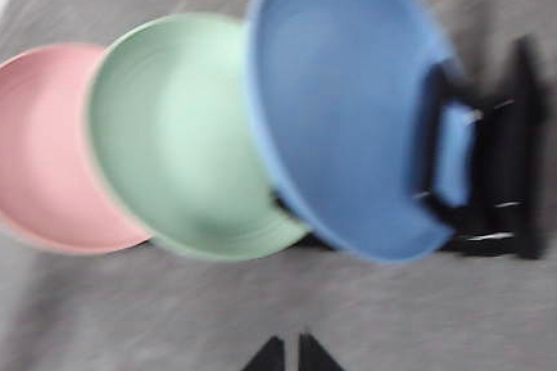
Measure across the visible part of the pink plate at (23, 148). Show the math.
True span ≈ 17.5 cm
Edge pixels: (19, 55), (66, 251)
Span in the image = √((66 - 19)² + (251 - 55)²) = 202 px
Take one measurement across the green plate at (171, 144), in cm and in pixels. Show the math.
True span ≈ 18.7 cm
Edge pixels: (147, 24), (220, 259)
Span in the image = √((220 - 147)² + (259 - 24)²) = 246 px
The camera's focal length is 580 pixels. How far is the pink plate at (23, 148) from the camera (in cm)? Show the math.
Distance = focal length · true span / span in the image = 580 · 17.5 / 202 = 50.2 cm
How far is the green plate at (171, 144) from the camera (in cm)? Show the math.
Distance = focal length · true span / span in the image = 580 · 18.7 / 246 = 44.1 cm
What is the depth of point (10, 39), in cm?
91.2
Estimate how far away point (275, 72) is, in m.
0.332
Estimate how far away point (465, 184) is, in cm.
39.5
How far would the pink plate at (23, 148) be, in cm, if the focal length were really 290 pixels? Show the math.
Distance = focal length · true span / span in the image = 290 · 17.5 / 202 = 25.1 cm
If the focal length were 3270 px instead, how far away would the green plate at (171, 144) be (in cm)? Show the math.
Distance = focal length · true span / span in the image = 3270 · 18.7 / 246 = 248.6 cm
